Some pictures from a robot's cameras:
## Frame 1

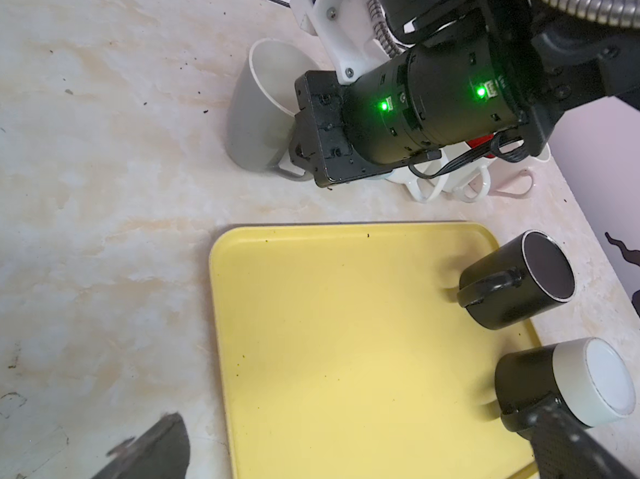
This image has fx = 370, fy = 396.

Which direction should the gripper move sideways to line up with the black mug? right
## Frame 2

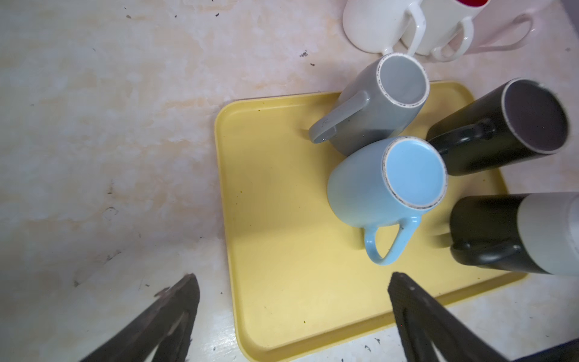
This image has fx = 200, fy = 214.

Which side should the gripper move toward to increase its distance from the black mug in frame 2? left
